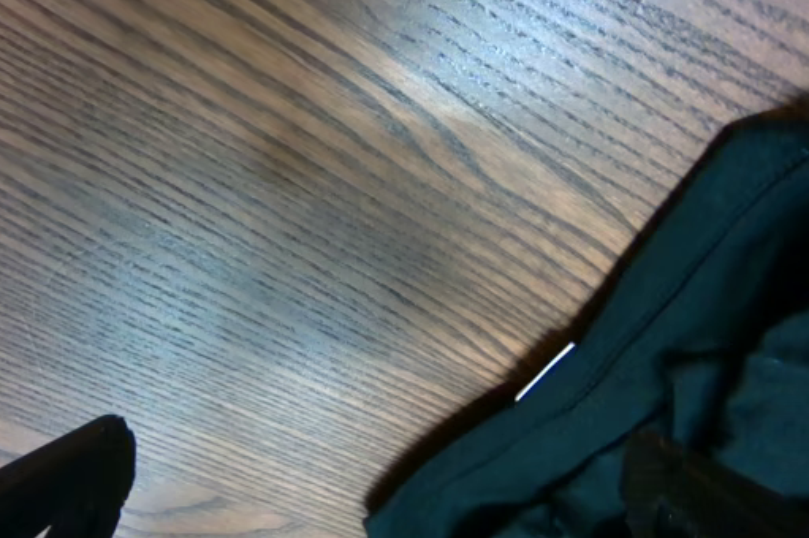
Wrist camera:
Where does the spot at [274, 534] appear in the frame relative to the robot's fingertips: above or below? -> In the frame, the spot at [274, 534] is below the robot's fingertips.
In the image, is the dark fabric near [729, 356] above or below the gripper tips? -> In the image, the dark fabric near [729, 356] is above the gripper tips.
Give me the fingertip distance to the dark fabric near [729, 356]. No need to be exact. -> The distance separating the dark fabric near [729, 356] from the fingertips is 13 cm.
